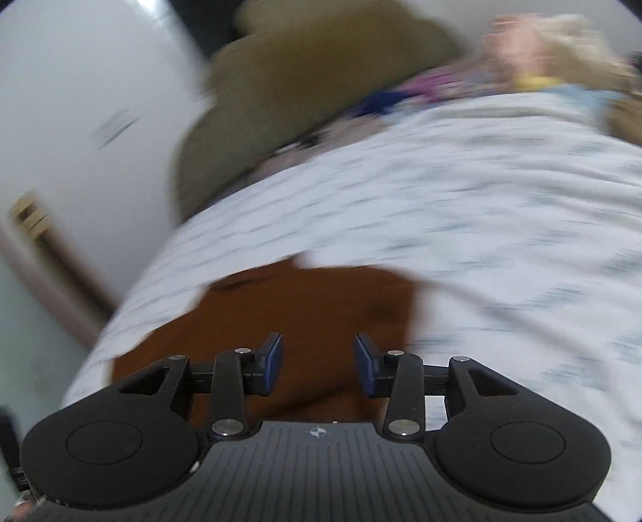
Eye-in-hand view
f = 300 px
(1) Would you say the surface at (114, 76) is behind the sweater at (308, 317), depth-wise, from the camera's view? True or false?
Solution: True
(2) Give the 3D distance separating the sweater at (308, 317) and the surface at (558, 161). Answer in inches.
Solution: 13.8
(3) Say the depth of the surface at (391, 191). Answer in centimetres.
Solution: 41.7
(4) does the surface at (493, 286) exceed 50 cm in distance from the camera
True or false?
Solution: False
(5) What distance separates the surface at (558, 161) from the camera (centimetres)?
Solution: 26.7
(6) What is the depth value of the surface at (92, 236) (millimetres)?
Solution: 1014
